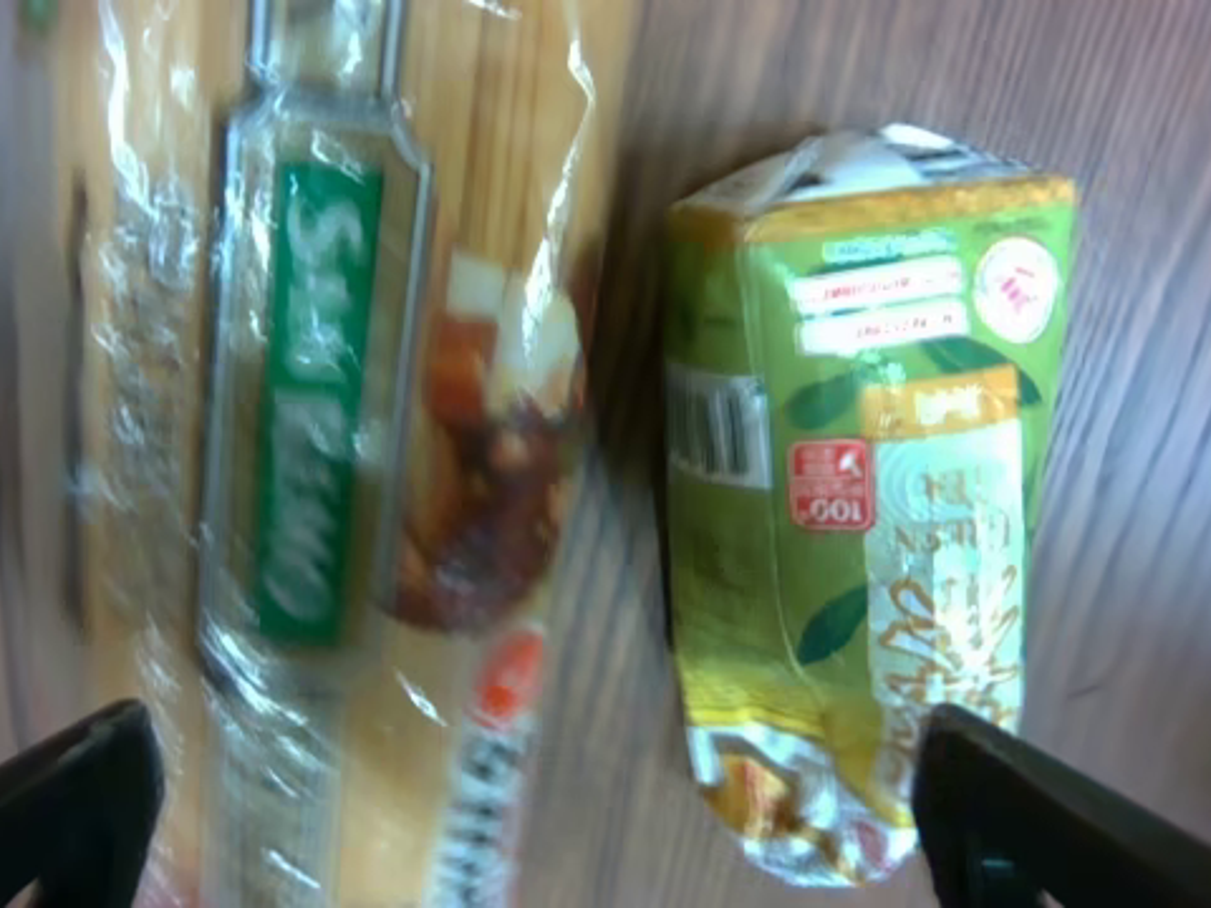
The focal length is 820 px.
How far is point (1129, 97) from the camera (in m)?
0.161
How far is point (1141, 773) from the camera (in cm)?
22.2
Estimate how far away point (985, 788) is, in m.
0.080
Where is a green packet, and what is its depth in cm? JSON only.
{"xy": [871, 273], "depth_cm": 11.8}
